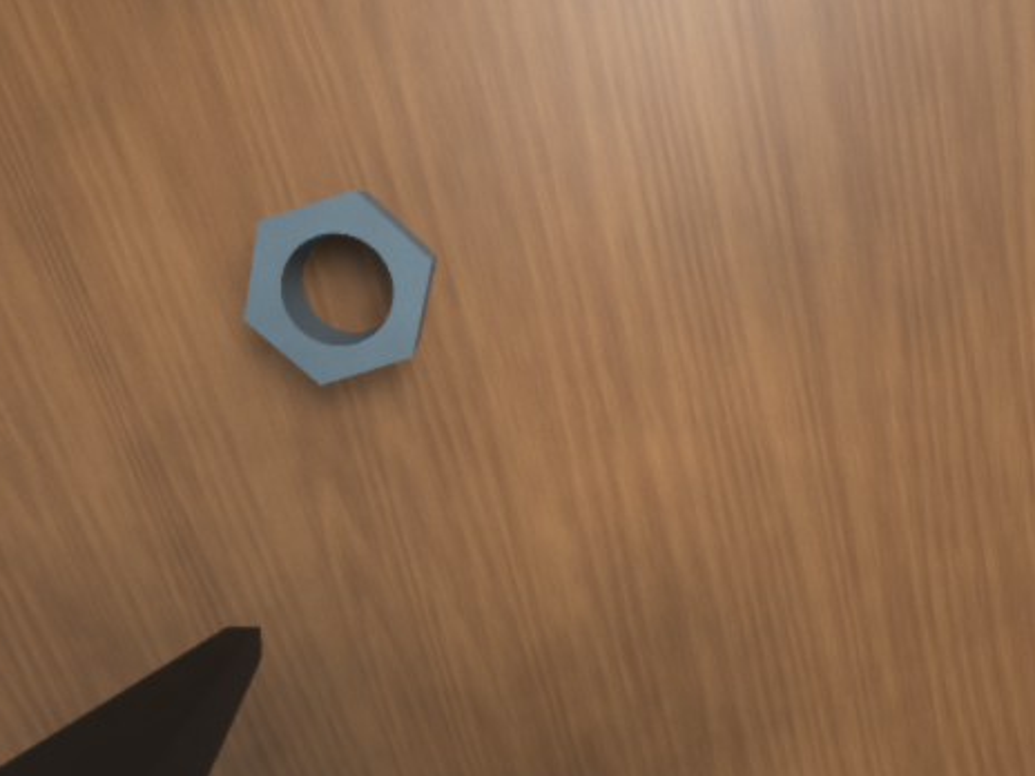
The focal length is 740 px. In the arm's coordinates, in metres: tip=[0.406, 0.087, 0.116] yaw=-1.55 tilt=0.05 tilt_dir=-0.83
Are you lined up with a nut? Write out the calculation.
Nut: at (293, 311)
Where the gripper would land: (573, 435)
Gap right in the picture ~ -0.057 m
Gap up in the picture ~ 0.028 m
Picture right, in the arm's axes = (cos(yaw), sin(yaw)) = (cos(-1.55), sin(-1.55)) = (0.021, -1.000)
Picture up, in the arm's axes = (-sin(yaw), cos(yaw)) = (1.000, 0.021)
Move = gap right * picture right + gap up * picture up = -0.057 * (0.021, -1.000) + 0.028 * (1.000, 0.021) = (0.027, 0.058) m
Target = tip + move = (0.406, 0.087) + (0.027, 0.058) = (0.433, 0.145) m
Length of the move = sqrt(0.027**2 + 0.058**2) = 0.064 m
Lined up (within 0.02 m)? 0.064 >= 0.02, so no
